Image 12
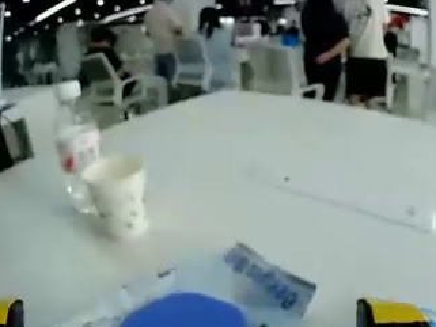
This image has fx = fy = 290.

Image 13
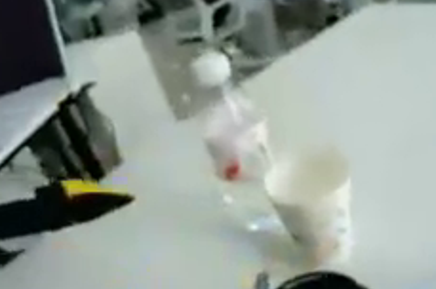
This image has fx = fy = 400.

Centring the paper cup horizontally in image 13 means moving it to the left.
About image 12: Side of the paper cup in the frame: left.
